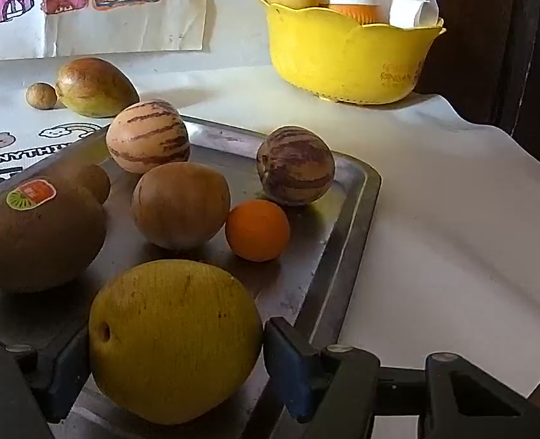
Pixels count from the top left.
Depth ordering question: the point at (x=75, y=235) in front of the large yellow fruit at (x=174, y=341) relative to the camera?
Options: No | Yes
No

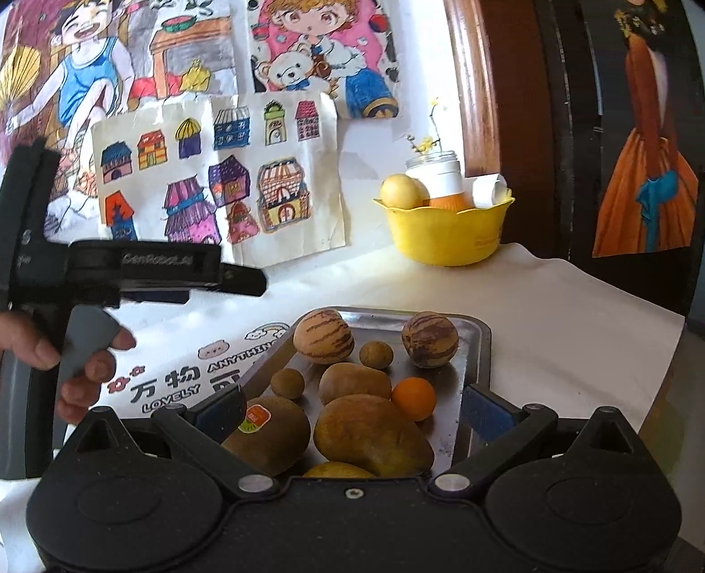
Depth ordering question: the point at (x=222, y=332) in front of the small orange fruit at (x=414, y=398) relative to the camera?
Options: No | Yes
No

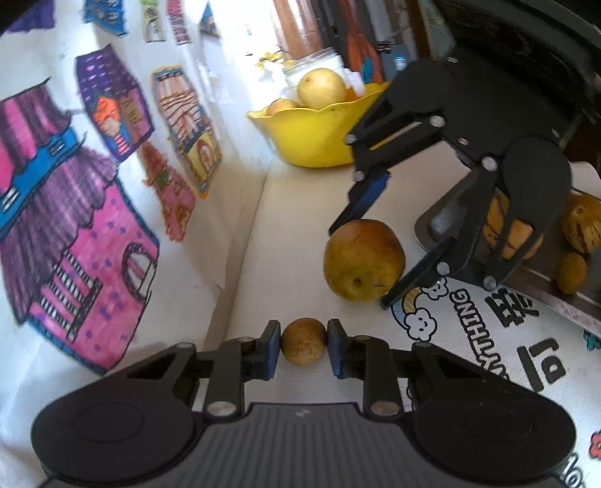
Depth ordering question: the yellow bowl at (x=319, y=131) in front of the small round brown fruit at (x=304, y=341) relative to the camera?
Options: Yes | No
No

